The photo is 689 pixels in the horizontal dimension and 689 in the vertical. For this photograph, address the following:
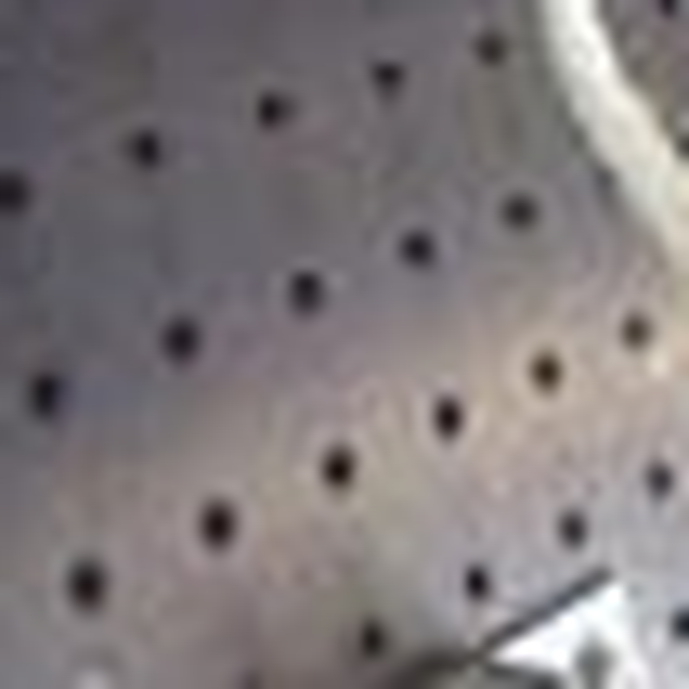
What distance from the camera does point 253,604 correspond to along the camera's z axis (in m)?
0.232

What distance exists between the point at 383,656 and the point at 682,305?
0.090 metres

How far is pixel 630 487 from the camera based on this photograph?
0.906ft

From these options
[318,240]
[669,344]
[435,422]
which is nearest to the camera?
[318,240]

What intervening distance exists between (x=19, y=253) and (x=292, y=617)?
67mm

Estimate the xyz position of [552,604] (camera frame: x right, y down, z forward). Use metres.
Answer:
(0.041, 0.038, 0.265)

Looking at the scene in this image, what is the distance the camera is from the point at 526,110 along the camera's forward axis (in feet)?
0.863

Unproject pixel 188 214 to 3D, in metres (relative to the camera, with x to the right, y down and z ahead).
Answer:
(-0.026, -0.016, 0.227)

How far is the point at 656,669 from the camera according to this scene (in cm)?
28.0

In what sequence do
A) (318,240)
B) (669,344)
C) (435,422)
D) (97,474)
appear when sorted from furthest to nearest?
(669,344) → (435,422) → (318,240) → (97,474)

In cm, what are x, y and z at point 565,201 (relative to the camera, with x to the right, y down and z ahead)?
(4.4, -2.1, 26.8)

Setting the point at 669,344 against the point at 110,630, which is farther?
the point at 669,344

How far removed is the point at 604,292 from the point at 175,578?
101mm

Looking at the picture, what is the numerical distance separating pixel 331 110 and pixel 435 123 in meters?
0.022

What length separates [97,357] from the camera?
0.716 feet

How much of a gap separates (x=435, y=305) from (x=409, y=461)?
2.2 cm

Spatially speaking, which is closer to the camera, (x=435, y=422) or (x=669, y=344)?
(x=435, y=422)

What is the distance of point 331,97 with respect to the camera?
0.790 ft

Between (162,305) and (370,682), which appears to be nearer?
(162,305)

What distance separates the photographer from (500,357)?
0.850 feet

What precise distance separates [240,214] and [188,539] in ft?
0.138

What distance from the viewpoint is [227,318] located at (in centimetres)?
23.0

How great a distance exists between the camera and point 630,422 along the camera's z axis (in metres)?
0.276
